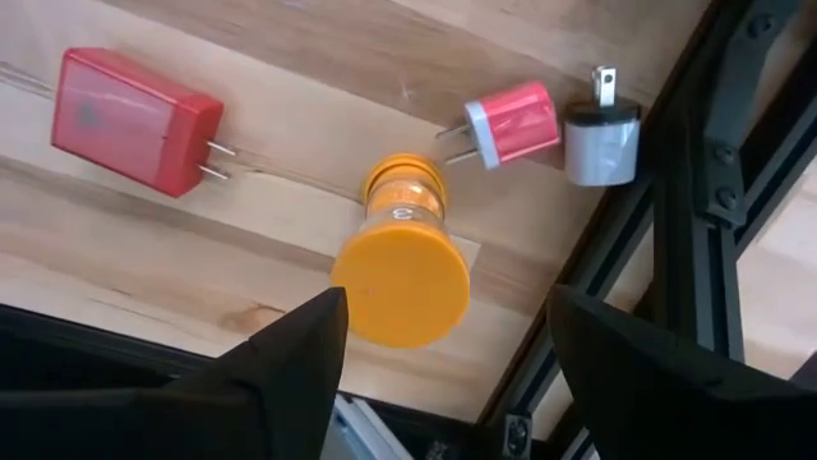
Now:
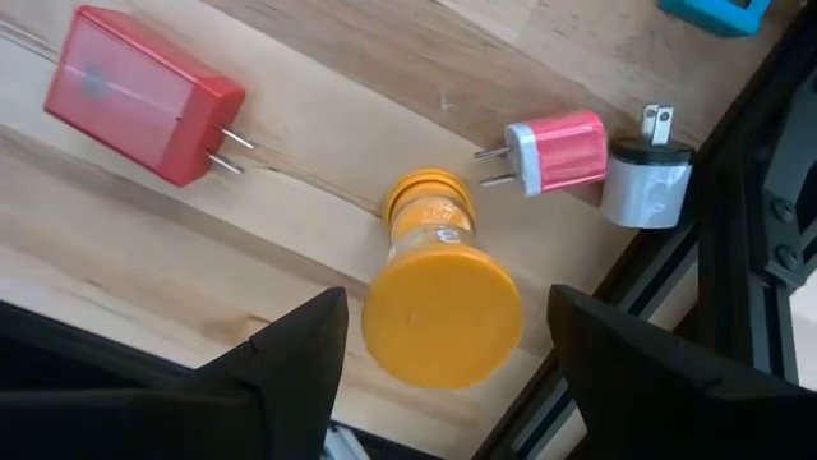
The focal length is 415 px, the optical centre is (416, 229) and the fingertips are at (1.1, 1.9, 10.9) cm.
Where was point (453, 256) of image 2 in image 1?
[400, 231]
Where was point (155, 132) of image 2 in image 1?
[146, 152]
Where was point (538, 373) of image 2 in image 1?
[528, 331]
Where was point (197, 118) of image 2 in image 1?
[181, 134]
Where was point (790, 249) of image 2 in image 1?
[729, 191]
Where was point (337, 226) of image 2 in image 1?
[323, 216]
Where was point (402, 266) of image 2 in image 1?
[354, 244]
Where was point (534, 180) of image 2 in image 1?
[491, 154]
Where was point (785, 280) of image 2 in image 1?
[727, 219]
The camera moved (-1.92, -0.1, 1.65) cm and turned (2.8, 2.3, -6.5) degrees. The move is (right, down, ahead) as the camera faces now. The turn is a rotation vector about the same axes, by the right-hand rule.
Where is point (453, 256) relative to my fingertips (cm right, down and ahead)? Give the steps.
In image 1: (400, 231)
Lens distortion: small
Without the rotation = (400, 231) rotated by (-2.8, -2.3, 6.5) degrees = (382, 249)
Parallax in x = 382 - 453 = -71 px
Pixels from centre = 382 - 416 = -34 px
Depth = (focal length · move right - pixels from centre · move ahead) / parallax = (415 · (-1.92) - (-34) · 1.65) / (-71) = (-796.8 - (-56.1)) / (-71) = -740.7 / (-71) = 10.4 cm
Right of the camera = (x - centre x) · depth / focal length = (453 - 416) · 10.4 / 415 = 0.9 cm
Down from the camera = (y - centre y) · depth / focal length = (256 - 229) · 10.4 / 415 = 0.7 cm
Offset = (right, down, depth) - fingertips = (0.9, 0.7, 10.4) - (1.1, 1.9, 10.9) = (-0.2, -1.2, -0.5) cm
Between the fingers? maybe
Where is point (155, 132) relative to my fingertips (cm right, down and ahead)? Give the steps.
In image 1: (146, 152)
Lens distortion: small
Without the rotation = (146, 152) rotated by (-2.8, -2.3, 6.5) degrees = (134, 140)
Parallax in x = 134 - 155 = -21 px
Pixels from centre = 134 - 416 = -282 px
Depth = (focal length · move right - pixels from centre · move ahead) / parallax = (415 · (-1.92) - (-282) · 1.65) / (-21) = (-796.8 - (-465.3)) / (-21) = -331.5 / (-21) = 15.8 cm
Right of the camera ≈ -10.1 cm
Down from the camera ≈ -3.8 cm
Offset = (right, down, depth) - fingertips = (-10.1, -3.8, 15.8) - (1.1, 1.9, 10.9) = (-11.2, -5.7, 4.9) cm
Between the fingers? no
